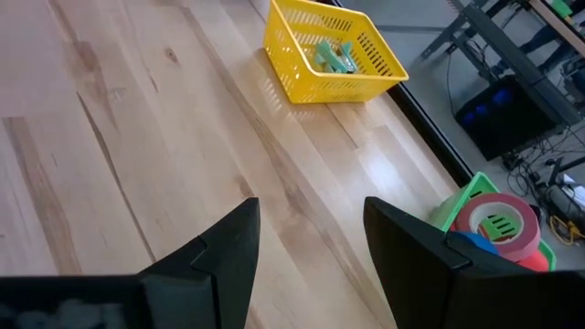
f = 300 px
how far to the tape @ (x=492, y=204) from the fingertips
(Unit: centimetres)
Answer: I'd put it at 25.8 cm.
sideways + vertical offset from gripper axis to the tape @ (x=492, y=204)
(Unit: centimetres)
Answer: Move 18.5 cm right and 8.3 cm down.
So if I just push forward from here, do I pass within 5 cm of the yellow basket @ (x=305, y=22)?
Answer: no
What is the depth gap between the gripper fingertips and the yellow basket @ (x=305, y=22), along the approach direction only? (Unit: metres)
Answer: 0.288 m forward.
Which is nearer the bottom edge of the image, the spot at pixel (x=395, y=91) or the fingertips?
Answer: The fingertips are closer to the bottom edge than the spot at pixel (x=395, y=91).
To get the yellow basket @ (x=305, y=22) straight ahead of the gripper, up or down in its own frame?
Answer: It's up.
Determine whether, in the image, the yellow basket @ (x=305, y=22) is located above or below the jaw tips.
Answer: In the image, the yellow basket @ (x=305, y=22) is above the jaw tips.
